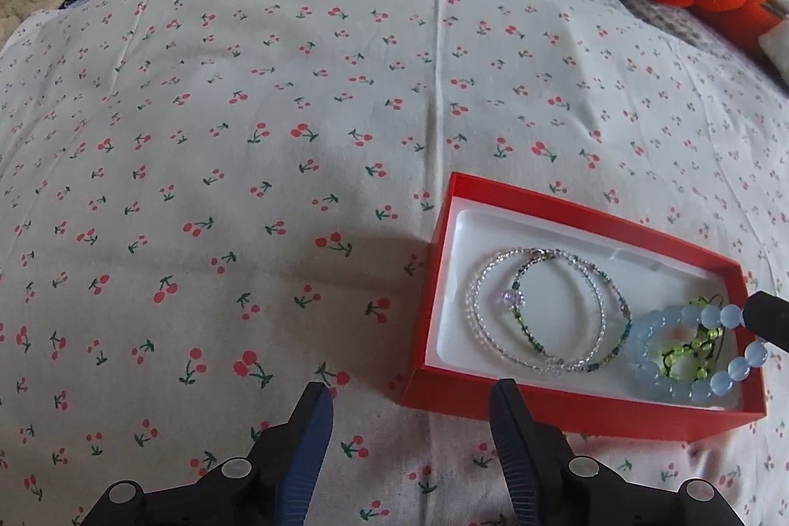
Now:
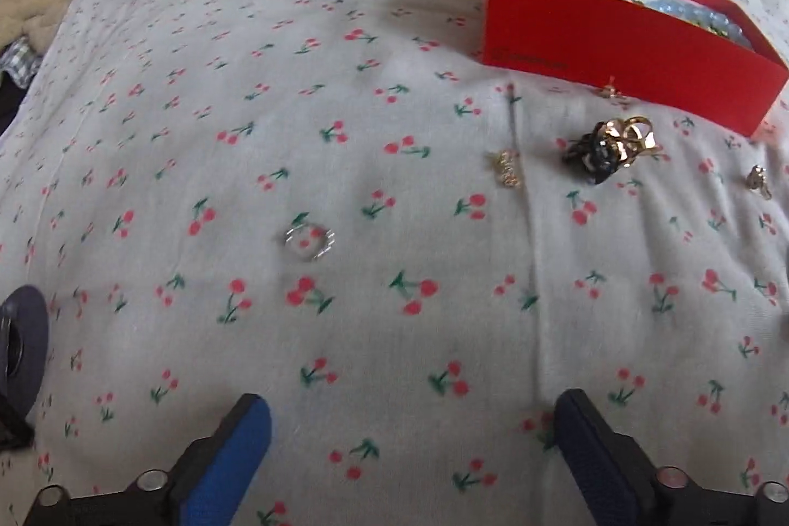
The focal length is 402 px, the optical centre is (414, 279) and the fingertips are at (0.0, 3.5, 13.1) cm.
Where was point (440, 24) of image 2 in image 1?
[356, 321]
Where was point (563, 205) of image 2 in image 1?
out of view
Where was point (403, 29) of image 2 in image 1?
[306, 343]
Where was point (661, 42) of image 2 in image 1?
[610, 412]
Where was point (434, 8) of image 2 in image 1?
[352, 281]
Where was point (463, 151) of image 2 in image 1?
out of view
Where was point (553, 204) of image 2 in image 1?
out of view
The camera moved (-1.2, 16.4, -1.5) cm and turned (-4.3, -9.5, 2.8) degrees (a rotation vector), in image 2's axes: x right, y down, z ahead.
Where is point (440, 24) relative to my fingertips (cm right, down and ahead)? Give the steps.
Match in image 1: (356, 321)
Lens distortion: too large to triangulate
Depth by eye ~ 21.1 cm
Right of the camera ~ 1.6 cm
Down from the camera ~ -15.8 cm
From the fingertips = (right, down, depth) - fingertips = (1.6, -15.8, 21.1) - (0.0, 3.5, 13.1) = (1.6, -19.3, 8.0) cm
If I closed now, would that point be between the fingertips? no
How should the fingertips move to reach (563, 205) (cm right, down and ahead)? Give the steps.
Match in image 1: out of view, so can't triangulate
Depth by eye ~ 15.0 cm
Right of the camera ~ 5.9 cm
Down from the camera ~ -2.9 cm
From the fingertips = (right, down, depth) - fingertips = (5.9, -2.9, 15.0) - (0.0, 3.5, 13.1) = (5.9, -6.4, 1.9) cm
If I closed now, would that point be between the fingertips? no
